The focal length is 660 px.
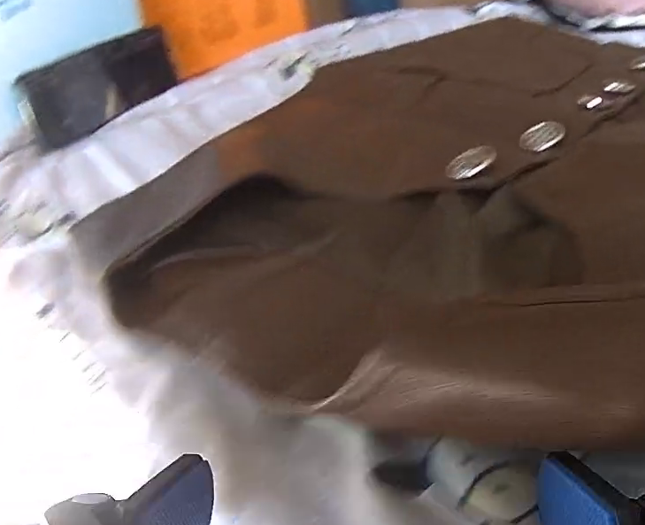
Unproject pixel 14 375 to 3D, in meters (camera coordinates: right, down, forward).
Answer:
(-0.120, 0.042, 0.237)

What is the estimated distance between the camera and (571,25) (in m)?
0.60

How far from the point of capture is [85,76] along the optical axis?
1.698 ft

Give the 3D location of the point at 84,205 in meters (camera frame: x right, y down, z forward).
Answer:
(-0.141, -0.035, 0.377)

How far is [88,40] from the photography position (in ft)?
1.73

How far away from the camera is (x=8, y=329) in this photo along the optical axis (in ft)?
0.87

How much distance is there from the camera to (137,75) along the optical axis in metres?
0.55

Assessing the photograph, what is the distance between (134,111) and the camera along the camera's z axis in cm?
53.3

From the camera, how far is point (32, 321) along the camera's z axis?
0.27 m

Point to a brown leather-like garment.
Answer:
[551, 271]

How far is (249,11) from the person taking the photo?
0.64 m
